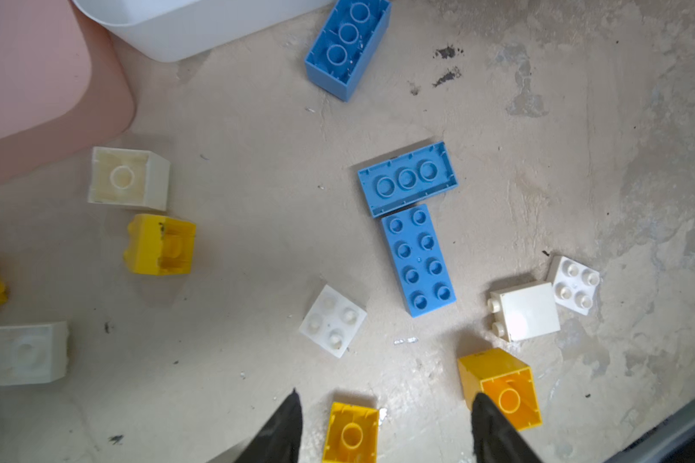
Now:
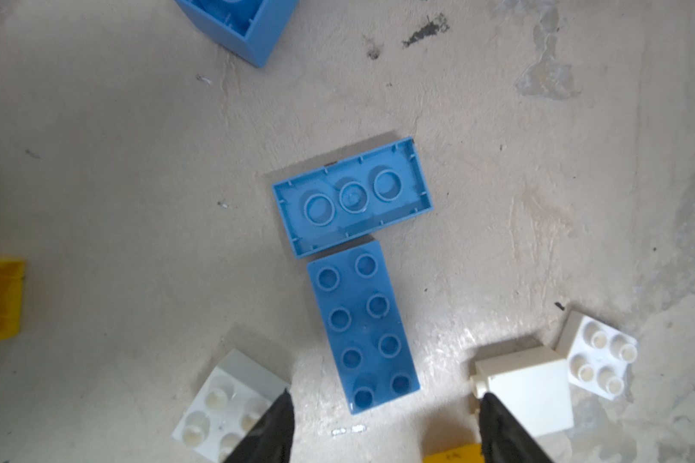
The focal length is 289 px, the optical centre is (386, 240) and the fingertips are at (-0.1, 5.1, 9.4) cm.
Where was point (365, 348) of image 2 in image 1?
[421, 270]
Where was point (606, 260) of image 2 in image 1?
[575, 221]
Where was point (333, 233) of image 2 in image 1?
[395, 201]
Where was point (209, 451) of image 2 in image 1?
[321, 341]
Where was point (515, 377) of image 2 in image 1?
[518, 294]
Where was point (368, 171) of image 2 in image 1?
[415, 163]
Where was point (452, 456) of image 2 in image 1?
[479, 354]
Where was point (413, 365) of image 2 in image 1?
[451, 284]
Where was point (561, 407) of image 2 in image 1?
[551, 314]
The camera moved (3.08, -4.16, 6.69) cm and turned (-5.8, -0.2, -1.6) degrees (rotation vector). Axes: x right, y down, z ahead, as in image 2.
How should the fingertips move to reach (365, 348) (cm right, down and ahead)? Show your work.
In image 1: (421, 270)
Lens distortion: small
Corrected for the turn = (421, 270) rotated by (5.8, 0.2, 1.6) degrees = (421, 242)
Parallax in y = 242 − 348 = -106 px
Pixels from centre = 242 − 240 = 2 px
Depth = (focal length × move down − pixels from centre × move ahead) ÷ parallax = (289 × (-4.16) − 2 × 6.69) ÷ (-106) = (-1202.24 − 13.38) ÷ (-106) = -1215.62 ÷ (-106) = 11.5 cm
Right of the camera ≈ -0.8 cm
Down from the camera ≈ 4.0 cm
Offset = (right, down, depth) − fingertips = (-0.8, 4.0, 11.5) − (-0.1, 5.1, 9.4) = (-0.7, -1.1, 2.1) cm
Between the fingers? no
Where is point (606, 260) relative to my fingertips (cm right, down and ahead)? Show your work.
In image 1: (575, 221)
Lens distortion: small
Corrected for the turn = (575, 221) rotated by (5.8, 0.2, 1.6) degrees = (579, 197)
Parallax in y = 197 − 260 = -63 px
Pixels from centre = 197 − 240 = -43 px
Depth = (focal length × move down − pixels from centre × move ahead) ÷ parallax = (289 × (-4.16) − (-43) × 6.69) ÷ (-63) = (-1202.24 − (-287.67)) ÷ (-63) = -914.57 ÷ (-63) = 14.5 cm
Right of the camera = (x − centre x) × depth ÷ focal length = (606 − 386) × 14.5 ÷ 289 = 11.0 cm
Down from the camera = (y − centre y) × depth ÷ focal length = (260 − 240) × 14.5 ÷ 289 = 1.0 cm
Offset = (right, down, depth) − fingertips = (11.0, 1.0, 14.5) − (-0.1, 5.1, 9.4) = (11.1, -4.1, 5.1) cm
Between the fingers? no
